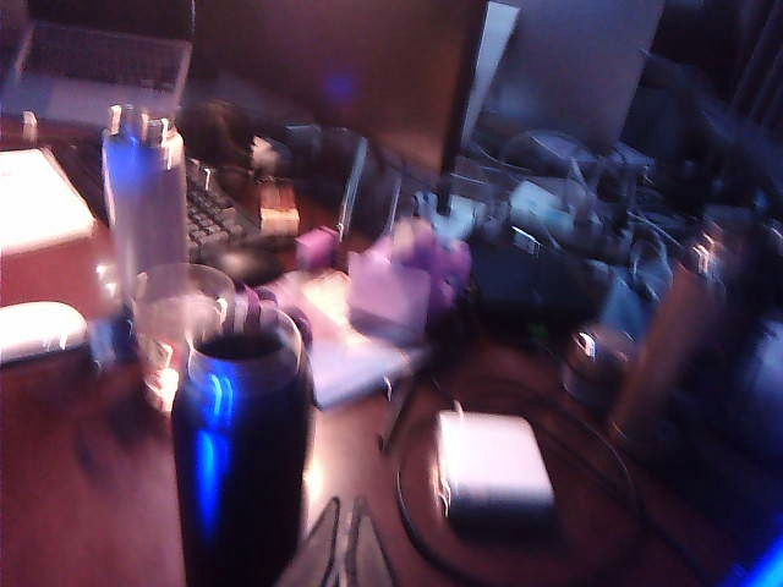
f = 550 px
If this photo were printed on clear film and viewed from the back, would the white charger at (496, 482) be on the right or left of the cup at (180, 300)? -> left
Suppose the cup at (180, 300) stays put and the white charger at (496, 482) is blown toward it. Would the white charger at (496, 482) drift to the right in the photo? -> no
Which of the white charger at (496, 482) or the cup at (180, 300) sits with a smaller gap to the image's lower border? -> the white charger
